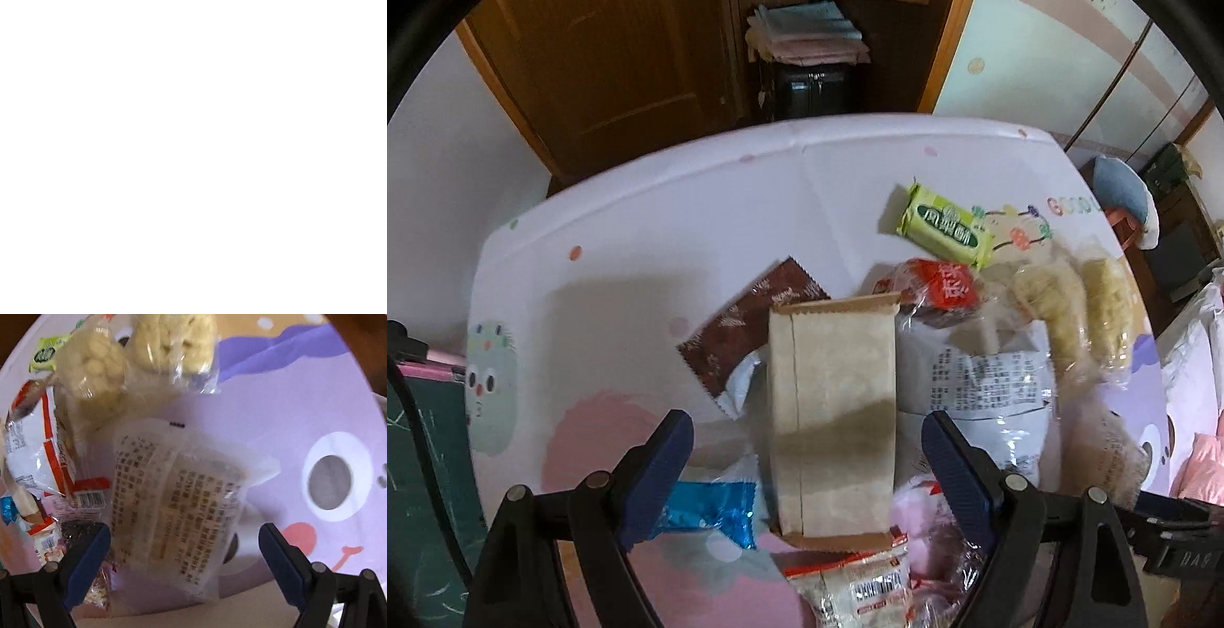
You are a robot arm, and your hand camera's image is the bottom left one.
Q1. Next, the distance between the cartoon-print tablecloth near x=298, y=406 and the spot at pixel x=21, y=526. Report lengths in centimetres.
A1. 36.5

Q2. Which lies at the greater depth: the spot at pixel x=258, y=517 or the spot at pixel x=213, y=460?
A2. spot at pixel x=258, y=517

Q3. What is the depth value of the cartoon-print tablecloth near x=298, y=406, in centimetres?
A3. 12.5

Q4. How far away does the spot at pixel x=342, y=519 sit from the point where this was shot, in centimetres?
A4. 12.3

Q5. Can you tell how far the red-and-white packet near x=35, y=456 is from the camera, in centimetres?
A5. 11.9

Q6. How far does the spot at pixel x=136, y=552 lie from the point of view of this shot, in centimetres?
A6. 11.5

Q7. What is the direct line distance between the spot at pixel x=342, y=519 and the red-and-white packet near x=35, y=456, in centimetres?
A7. 24.3

